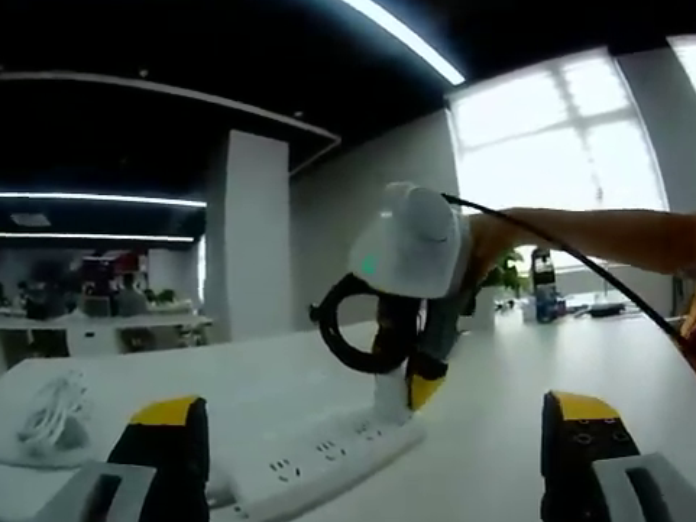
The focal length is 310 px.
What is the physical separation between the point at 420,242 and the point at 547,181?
2356 mm

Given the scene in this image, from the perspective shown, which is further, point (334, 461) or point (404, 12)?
point (404, 12)

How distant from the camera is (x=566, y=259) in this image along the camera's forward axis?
1833mm

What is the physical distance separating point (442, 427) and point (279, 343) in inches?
28.00

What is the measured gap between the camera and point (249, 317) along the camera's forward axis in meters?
2.623

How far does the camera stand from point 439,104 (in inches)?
102.66

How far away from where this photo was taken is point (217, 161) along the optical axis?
112.99 inches

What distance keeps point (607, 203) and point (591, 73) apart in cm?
111.9

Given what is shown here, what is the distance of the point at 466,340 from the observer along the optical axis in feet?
2.370

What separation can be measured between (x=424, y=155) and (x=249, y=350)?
2.517 metres

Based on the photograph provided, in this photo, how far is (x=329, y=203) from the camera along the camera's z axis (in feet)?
12.261

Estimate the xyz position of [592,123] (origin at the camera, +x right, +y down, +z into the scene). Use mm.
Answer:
(1847, -1061, 1609)

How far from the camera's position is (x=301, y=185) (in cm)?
418.4

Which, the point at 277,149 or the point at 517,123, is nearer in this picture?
the point at 517,123

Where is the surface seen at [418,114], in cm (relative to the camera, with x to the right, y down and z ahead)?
(69.8, -147.6, 278.9)

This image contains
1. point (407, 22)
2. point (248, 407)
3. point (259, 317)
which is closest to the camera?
point (248, 407)

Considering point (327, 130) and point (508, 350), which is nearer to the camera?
point (508, 350)

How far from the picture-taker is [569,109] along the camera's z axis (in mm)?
1731

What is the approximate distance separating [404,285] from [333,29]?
2413mm

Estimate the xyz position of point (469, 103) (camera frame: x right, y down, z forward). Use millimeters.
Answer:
(1092, -1449, 2384)

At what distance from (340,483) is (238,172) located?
293.2 centimetres

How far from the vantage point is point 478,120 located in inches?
92.02

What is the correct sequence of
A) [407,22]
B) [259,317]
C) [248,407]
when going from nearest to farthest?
[248,407] → [407,22] → [259,317]
